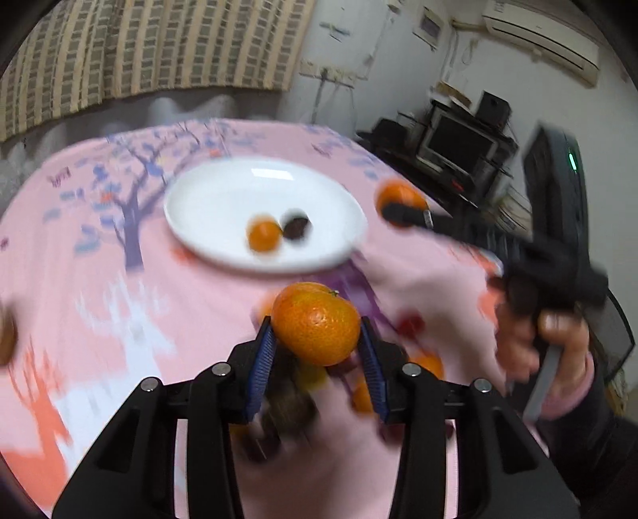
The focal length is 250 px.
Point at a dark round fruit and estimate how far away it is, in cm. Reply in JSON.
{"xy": [295, 226], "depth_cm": 26.8}
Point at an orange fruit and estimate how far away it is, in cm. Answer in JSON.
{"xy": [264, 231], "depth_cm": 23.5}
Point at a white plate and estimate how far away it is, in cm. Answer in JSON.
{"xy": [211, 204], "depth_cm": 29.7}
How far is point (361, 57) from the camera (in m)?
0.961
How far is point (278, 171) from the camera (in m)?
0.381
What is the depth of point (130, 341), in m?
0.151
